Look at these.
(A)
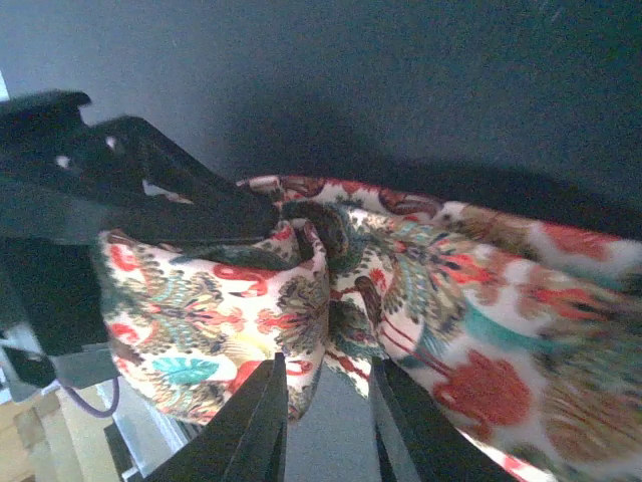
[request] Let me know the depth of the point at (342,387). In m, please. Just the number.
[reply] 0.142
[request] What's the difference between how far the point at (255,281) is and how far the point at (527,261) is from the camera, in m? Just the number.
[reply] 0.027
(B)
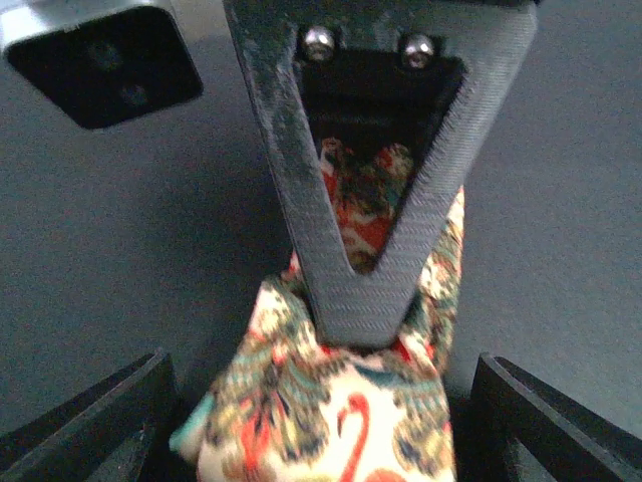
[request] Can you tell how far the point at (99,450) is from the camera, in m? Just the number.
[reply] 0.068
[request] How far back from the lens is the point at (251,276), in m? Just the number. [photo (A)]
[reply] 0.093
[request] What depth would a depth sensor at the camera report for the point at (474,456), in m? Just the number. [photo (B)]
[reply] 0.091
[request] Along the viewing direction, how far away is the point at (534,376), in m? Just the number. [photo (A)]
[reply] 0.067
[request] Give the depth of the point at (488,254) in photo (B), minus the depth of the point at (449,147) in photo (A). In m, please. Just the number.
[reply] 0.041
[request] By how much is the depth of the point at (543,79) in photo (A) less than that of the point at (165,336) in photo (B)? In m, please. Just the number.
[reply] 0.042
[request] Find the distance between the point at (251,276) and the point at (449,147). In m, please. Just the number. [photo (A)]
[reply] 0.053
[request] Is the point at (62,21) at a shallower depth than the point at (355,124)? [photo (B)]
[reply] yes
